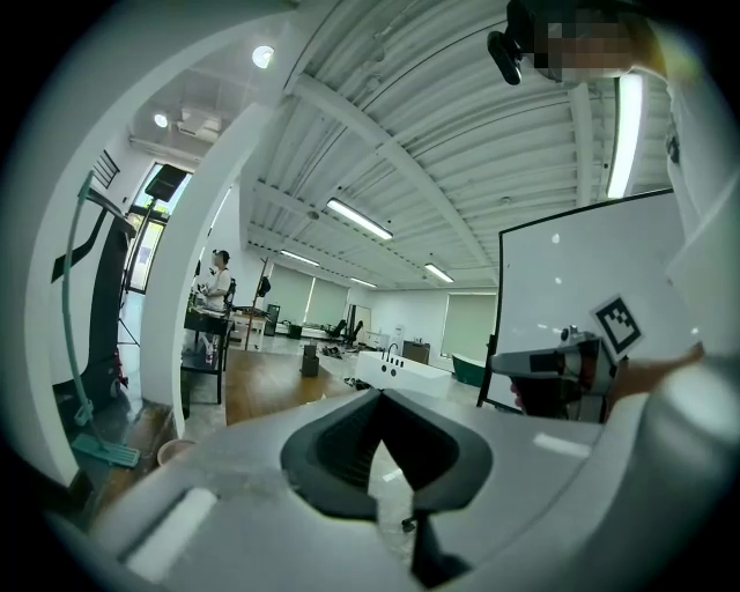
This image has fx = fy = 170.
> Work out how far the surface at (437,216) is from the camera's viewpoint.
Somewhere near 249.4 centimeters.
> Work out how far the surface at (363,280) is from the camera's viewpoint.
Somewhere near 528.4 centimeters.
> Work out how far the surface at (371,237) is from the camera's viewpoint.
Somewhere near 352.6 centimeters.
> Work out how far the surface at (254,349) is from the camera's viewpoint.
Somewhere near 322.1 centimeters.
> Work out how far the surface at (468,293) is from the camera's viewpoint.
Somewhere near 461.9 centimeters.
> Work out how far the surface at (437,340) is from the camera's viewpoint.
Somewhere near 484.5 centimeters.
